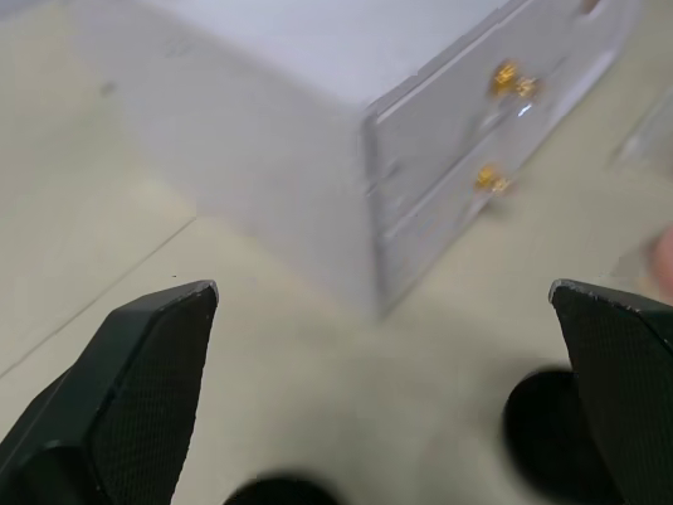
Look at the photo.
[request] Camera distance of the spot at (x=284, y=37)? Use millimeters. Roughly is fine.
[reply] 180
[request] Could you estimate how far the spot at (x=513, y=455) is from the camera? Use millimeters. Roughly is fine.
[reply] 168
[request] Compared to the spot at (x=579, y=344), how much farther from the lens is the spot at (x=315, y=300)? Use millimeters. Roughly is fine.
[reply] 154
[request] The spot at (x=405, y=325) is how far from the camera? Use millimeters. Roughly is fine.
[reply] 232
